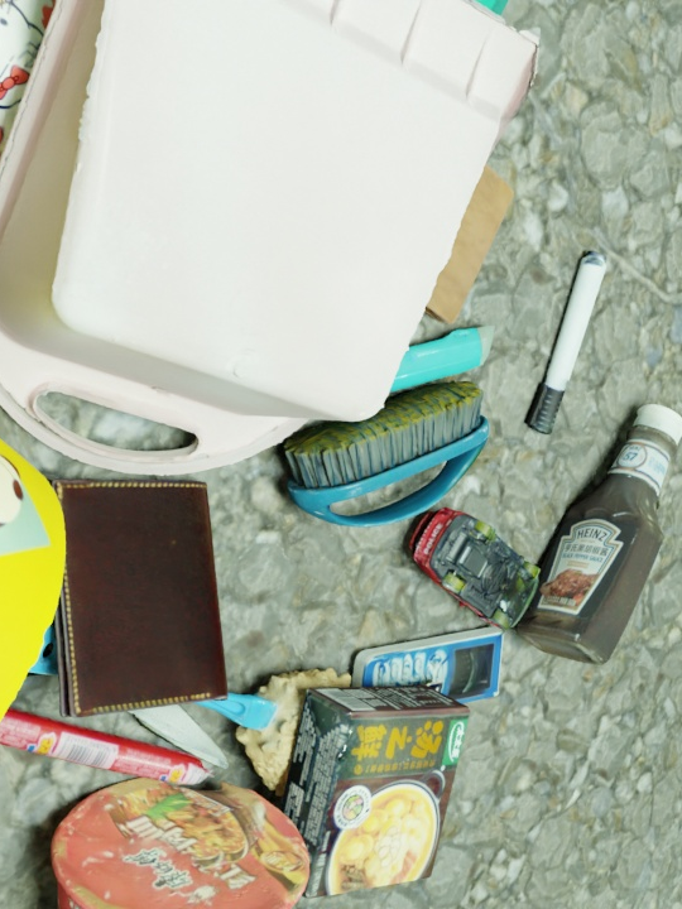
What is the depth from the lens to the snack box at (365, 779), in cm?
70.9
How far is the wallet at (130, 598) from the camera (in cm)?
61.0
